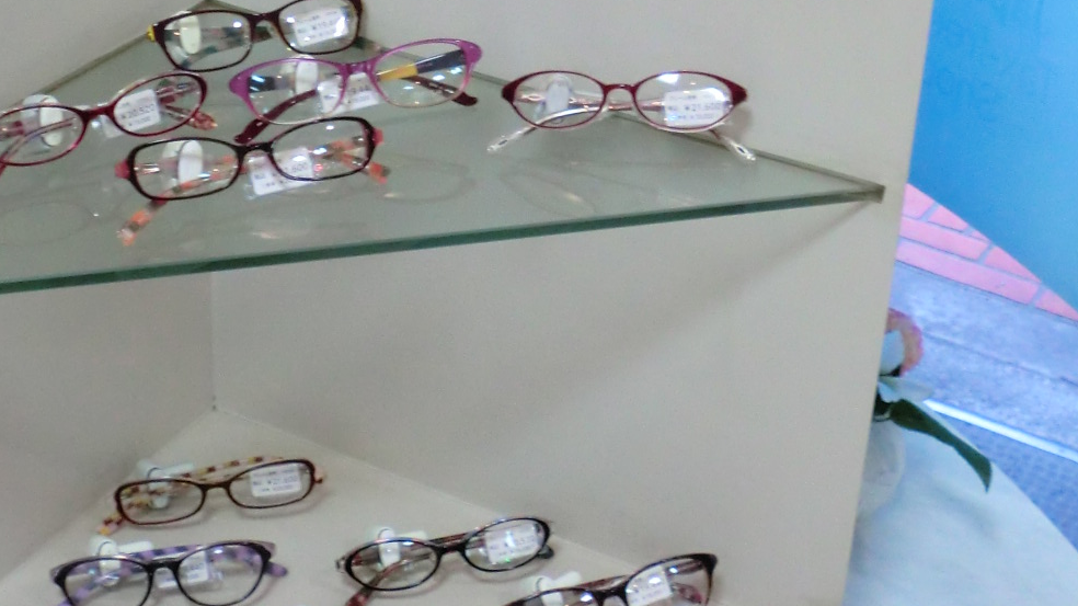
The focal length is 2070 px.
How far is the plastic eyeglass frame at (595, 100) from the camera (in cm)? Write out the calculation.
Edges: (489, 145), (754, 155)
Real size ≈ 14.5 cm
Size in the image = √((754 − 489)² + (155 − 145)²) = 265 px
Distance from the camera = focal length × real size ÷ size in the image = 2070 × 14.5 ÷ 265 = 113.3 cm
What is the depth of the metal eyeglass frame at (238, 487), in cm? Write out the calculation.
Edges: (114, 501), (321, 478)
Real size ≈ 13.2 cm
Size in the image = √((321 − 114)² + (501 − 478)²) = 208 px
Distance from the camera = focal length × real size ÷ size in the image = 2070 × 13.2 ÷ 208 = 131.4 cm
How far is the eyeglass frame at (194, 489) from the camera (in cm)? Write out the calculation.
Edges: (115, 504), (320, 478)
Real size ≈ 13.1 cm
Size in the image = √((320 − 115)² + (504 − 478)²) = 207 px
Distance from the camera = focal length × real size ÷ size in the image = 2070 × 13.1 ÷ 207 = 131.0 cm
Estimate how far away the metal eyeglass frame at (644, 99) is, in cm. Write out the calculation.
Edges: (488, 145), (755, 155)
Real size ≈ 14.6 cm
Size in the image = √((755 − 488)² + (155 − 145)²) = 267 px
Distance from the camera = focal length × real size ÷ size in the image = 2070 × 14.6 ÷ 267 = 113.2 cm
